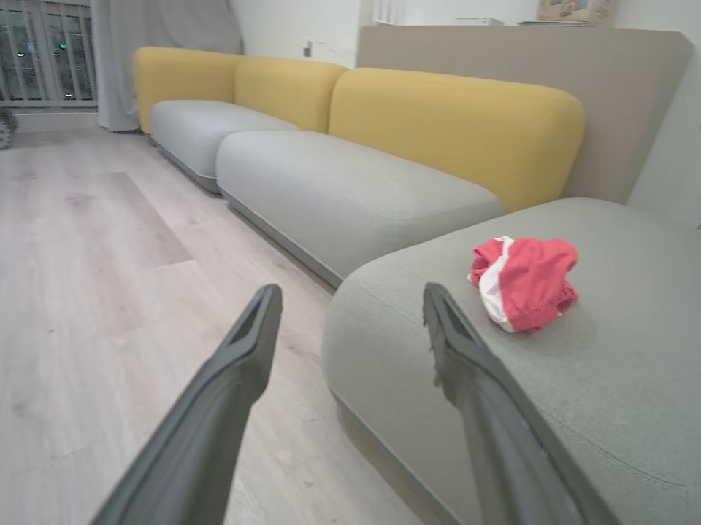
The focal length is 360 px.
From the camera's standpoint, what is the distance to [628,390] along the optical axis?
408 millimetres

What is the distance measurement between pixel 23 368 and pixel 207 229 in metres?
0.815

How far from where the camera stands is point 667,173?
124.4 centimetres

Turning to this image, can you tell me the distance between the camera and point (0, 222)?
4.547ft

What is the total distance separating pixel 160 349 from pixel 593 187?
1498 millimetres

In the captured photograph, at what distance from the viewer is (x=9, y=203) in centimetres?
154.6

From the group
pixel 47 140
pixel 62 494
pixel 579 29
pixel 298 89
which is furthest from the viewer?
pixel 47 140

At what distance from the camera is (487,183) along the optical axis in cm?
126.0

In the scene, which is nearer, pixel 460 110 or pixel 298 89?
pixel 460 110

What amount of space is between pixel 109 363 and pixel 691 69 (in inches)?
78.06

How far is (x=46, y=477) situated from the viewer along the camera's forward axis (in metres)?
0.603

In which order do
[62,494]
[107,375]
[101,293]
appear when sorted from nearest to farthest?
[62,494], [107,375], [101,293]

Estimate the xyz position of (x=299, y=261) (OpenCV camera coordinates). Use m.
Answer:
(-0.192, -0.006, 1.340)

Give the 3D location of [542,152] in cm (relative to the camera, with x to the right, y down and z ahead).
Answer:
(63.0, -36.4, 113.5)

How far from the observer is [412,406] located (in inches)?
20.48

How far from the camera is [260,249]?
1.398 metres

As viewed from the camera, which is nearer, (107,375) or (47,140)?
(107,375)

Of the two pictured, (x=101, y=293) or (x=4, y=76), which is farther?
(x=4, y=76)

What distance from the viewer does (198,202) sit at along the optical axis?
174.4cm

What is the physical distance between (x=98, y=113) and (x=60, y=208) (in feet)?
6.749

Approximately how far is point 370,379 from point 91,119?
3.586 meters

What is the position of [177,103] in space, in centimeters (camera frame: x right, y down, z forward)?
(-110.9, -102.1, 226.2)

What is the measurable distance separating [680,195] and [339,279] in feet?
4.240
